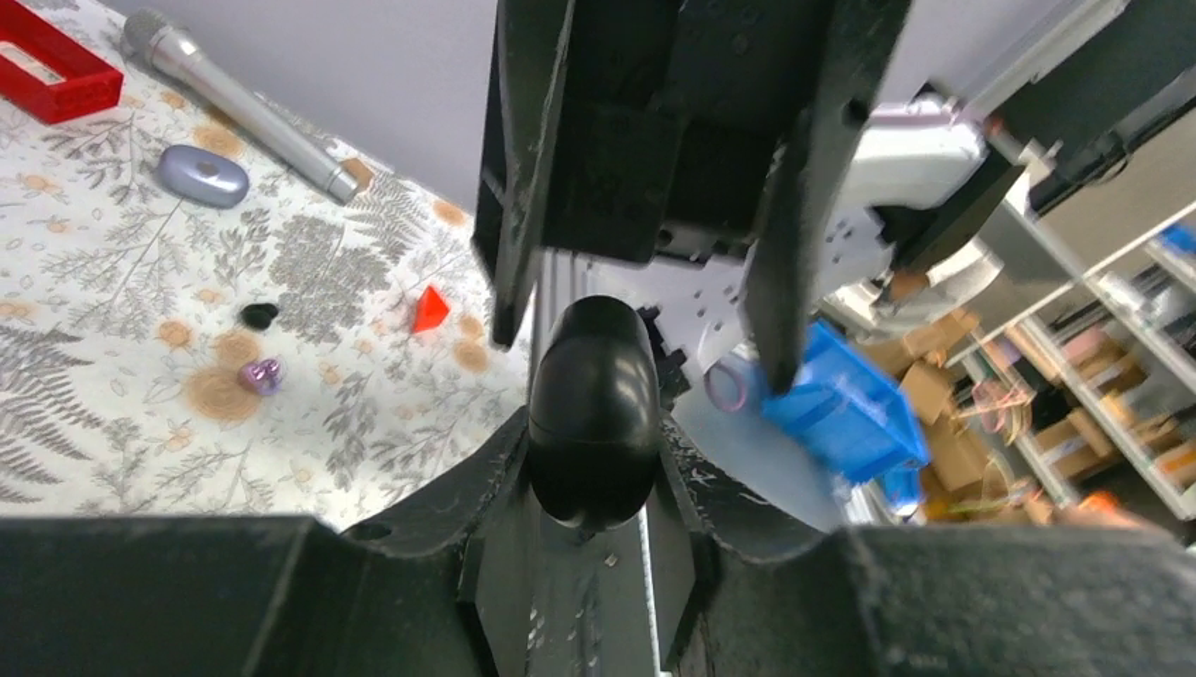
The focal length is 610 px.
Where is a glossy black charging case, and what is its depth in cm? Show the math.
Location: (593, 397)
Edges: (529, 408), (658, 417)
Size in the image = sqrt((658 - 529)^2 + (417 - 408)^2) = 129 px
Real size: about 2.3 cm
Distance = focal length * real size / size in the image = 610 * 2.3 / 129 = 10.9 cm
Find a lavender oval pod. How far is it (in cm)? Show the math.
Location: (200, 175)
Edges: (193, 202), (212, 153)
Size in the image = sqrt((212 - 193)^2 + (202 - 153)^2) = 53 px
Real size: about 4.4 cm
Distance = focal length * real size / size in the image = 610 * 4.4 / 53 = 50.6 cm
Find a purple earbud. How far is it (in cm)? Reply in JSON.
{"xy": [260, 373], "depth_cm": 42.3}
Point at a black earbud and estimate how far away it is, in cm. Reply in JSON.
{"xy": [257, 315], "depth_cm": 45.4}
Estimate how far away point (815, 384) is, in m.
0.817
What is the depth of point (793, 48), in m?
0.171
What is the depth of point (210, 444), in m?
0.384
